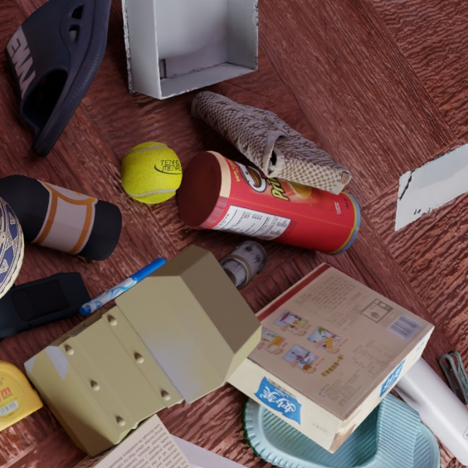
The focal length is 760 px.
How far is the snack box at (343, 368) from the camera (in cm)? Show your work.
Edge pixels: (369, 288), (282, 420)
True size parallel to the image plane ≈ 17.3 cm
Size in pixels = √((369 - 282)² + (420 - 288)²) = 158 px
Depth = focal length × true size / size in pixels = 760 × 17.3 / 158 = 83.2 cm
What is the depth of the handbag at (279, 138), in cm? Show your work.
Edge pixels: (199, 92), (336, 193)
True size parallel to the image plane ≈ 20.0 cm
Size in pixels = √((336 - 199)² + (193 - 92)²) = 170 px
Depth = focal length × true size / size in pixels = 760 × 20.0 / 170 = 89.4 cm
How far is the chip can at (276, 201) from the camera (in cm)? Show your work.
Edge pixels: (179, 186), (361, 222)
True size parallel to the image plane ≈ 21.6 cm
Size in pixels = √((361 - 179)² + (222 - 186)²) = 186 px
Depth = focal length × true size / size in pixels = 760 × 21.6 / 186 = 88.3 cm
